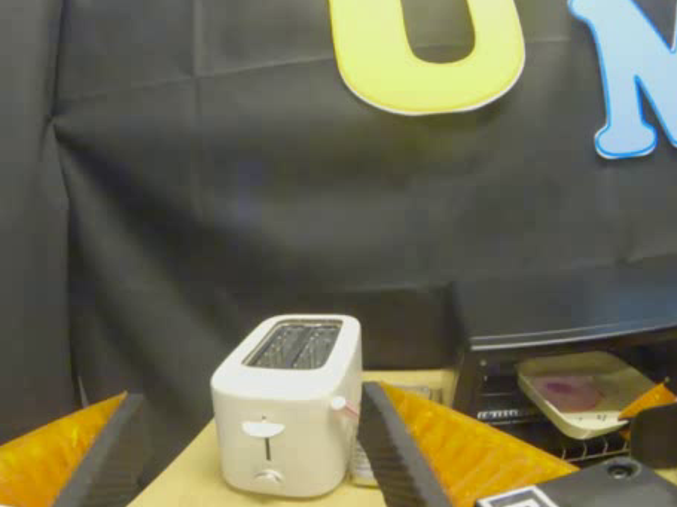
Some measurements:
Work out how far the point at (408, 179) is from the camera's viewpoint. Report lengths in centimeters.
approx. 72.3 cm
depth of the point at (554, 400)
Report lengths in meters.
approx. 0.455 m
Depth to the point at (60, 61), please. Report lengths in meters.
approx. 0.717 m
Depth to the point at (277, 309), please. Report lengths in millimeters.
approx. 793 mm
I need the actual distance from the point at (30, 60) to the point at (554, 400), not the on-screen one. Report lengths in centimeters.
approx. 96.9 cm
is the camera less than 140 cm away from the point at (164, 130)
yes
